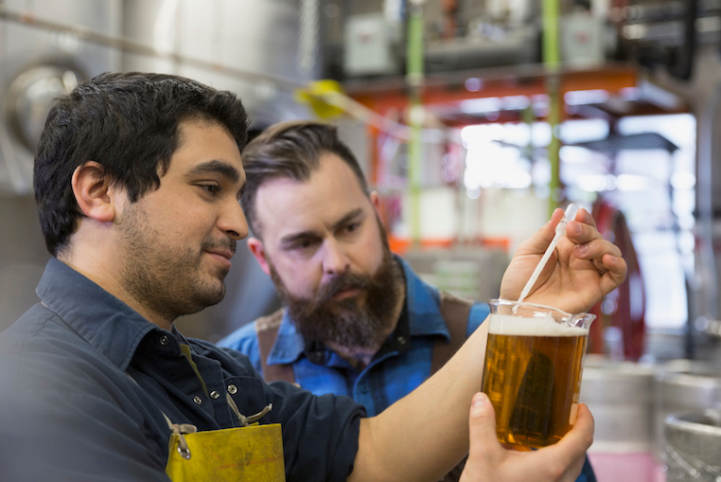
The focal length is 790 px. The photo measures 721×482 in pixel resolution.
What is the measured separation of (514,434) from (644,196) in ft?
24.0

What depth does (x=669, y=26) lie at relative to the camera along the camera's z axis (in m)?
6.28

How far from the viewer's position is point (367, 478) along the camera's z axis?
46.7 inches

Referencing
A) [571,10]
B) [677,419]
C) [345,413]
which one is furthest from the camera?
[571,10]

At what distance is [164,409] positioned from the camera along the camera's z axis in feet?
3.20

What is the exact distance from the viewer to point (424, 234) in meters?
5.20

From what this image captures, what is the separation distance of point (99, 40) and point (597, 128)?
4966 millimetres

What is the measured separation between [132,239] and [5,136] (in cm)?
267

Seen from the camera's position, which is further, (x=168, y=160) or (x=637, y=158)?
(x=637, y=158)

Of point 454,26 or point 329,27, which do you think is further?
point 329,27

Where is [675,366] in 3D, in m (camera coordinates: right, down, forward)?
(1.08, 0.43, 2.69)

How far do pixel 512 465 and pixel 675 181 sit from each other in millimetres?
7387

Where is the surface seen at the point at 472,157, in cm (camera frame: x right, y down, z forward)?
(65, -48, 454)

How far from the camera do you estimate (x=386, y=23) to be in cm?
621

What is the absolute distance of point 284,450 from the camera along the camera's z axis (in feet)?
3.88

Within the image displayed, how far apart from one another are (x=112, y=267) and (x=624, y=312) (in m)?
2.40

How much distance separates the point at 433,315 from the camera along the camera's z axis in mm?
1569

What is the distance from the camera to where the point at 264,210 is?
64.7 inches

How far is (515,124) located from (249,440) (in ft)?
20.6

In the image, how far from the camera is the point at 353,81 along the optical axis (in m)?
6.61

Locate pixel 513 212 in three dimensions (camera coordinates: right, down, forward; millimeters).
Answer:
(937, -174, 4830)

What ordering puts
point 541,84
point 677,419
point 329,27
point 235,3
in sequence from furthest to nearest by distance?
point 329,27 → point 541,84 → point 235,3 → point 677,419

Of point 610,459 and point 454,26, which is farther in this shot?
point 454,26
